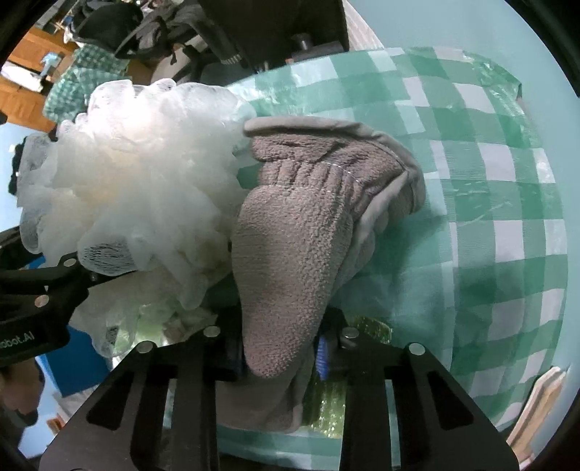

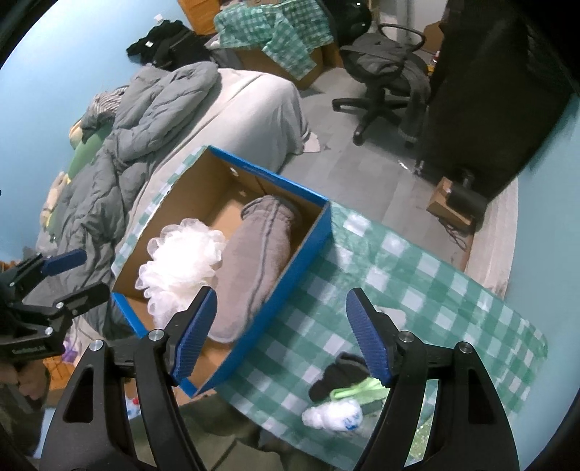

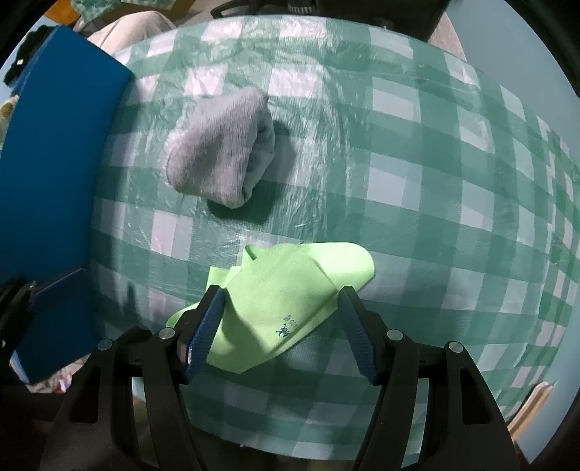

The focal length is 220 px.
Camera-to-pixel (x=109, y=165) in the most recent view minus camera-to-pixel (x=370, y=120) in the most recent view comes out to 0.031 metres.
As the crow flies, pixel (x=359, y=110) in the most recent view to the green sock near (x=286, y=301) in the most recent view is 0.123 metres.
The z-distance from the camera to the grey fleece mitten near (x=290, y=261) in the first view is 0.076 metres.
